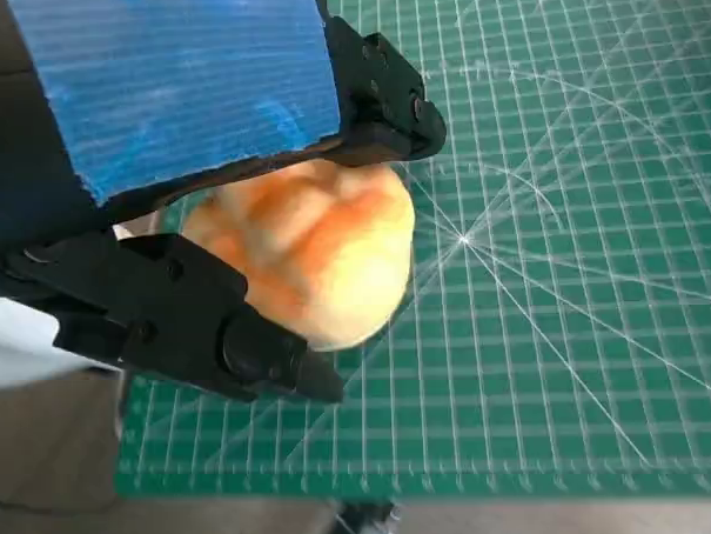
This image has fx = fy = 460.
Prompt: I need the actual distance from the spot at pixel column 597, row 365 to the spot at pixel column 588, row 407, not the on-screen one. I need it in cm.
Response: 1.4 centimetres

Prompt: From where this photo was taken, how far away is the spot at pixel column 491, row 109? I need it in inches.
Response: 7.7 inches

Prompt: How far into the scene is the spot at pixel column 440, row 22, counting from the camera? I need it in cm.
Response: 22.1 centimetres

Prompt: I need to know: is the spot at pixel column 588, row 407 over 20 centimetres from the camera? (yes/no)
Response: No

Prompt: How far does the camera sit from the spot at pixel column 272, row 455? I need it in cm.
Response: 15.1 centimetres

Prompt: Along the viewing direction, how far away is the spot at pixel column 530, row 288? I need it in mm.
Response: 162 millimetres

